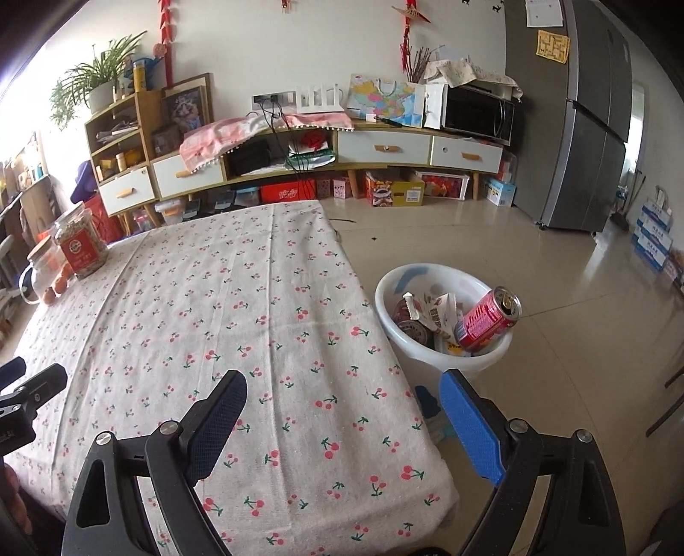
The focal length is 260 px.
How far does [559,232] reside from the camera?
1195 millimetres

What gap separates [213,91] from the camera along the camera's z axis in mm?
944

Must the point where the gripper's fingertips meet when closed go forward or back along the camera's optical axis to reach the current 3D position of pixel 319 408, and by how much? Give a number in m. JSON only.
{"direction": "forward", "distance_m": 0.080}

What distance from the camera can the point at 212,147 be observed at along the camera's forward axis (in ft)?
3.078

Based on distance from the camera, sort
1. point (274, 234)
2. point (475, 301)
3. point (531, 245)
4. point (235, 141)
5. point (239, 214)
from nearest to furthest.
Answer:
point (475, 301), point (274, 234), point (239, 214), point (235, 141), point (531, 245)

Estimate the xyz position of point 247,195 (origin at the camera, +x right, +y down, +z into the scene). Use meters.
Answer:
(-0.485, -0.532, 1.187)

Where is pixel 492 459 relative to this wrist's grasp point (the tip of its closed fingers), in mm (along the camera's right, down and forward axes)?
(44, 11, -70)

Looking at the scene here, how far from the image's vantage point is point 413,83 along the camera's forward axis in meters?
1.040

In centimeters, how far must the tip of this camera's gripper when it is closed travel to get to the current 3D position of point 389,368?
12.3

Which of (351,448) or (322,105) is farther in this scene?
(322,105)

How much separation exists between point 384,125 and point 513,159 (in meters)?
0.854

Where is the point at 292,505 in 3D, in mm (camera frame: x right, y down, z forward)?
(-37, 147, 145)

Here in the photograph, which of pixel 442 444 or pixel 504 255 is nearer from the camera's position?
pixel 442 444

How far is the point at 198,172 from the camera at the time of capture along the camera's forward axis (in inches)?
39.87

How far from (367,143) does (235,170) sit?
0.655 metres

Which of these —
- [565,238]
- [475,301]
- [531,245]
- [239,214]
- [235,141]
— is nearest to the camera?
[475,301]

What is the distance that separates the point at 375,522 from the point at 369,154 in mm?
1316

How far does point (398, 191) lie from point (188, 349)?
1208mm

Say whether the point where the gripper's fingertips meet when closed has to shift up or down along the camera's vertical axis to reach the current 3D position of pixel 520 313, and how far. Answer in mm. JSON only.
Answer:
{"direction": "up", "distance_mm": 22}

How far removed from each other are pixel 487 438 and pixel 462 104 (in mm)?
1442

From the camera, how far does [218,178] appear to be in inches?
41.96

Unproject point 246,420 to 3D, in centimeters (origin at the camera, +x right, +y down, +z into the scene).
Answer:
(-8.3, 10.2, 19.8)

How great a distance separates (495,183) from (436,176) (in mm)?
442

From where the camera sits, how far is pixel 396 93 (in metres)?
1.079

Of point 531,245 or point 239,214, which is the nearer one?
point 239,214

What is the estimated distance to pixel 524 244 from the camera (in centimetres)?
105.0

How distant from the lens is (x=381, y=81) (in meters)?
1.045
